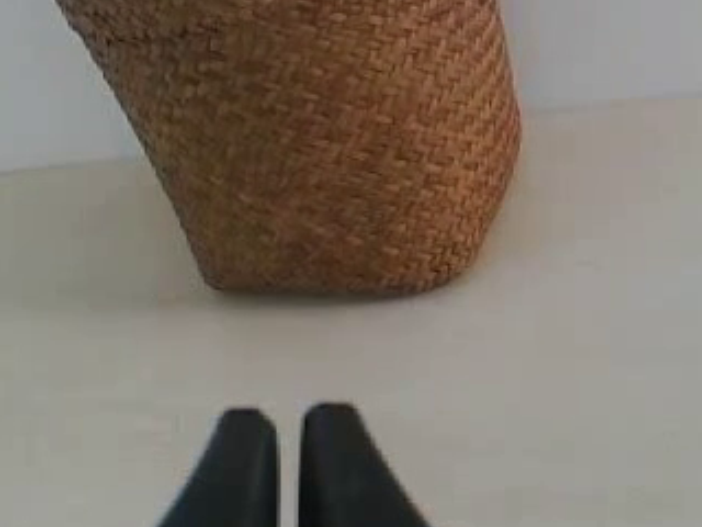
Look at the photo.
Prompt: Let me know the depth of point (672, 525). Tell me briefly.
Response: The camera is 407 millimetres from point (672, 525).

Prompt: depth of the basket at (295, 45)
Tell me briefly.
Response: Its depth is about 480 millimetres.

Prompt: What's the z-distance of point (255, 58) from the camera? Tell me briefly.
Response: The depth is 485 millimetres.

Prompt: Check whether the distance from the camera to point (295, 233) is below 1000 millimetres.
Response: Yes

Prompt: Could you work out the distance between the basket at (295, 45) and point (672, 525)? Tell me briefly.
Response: Best guess: 249 millimetres.

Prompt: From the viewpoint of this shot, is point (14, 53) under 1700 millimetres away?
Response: Yes

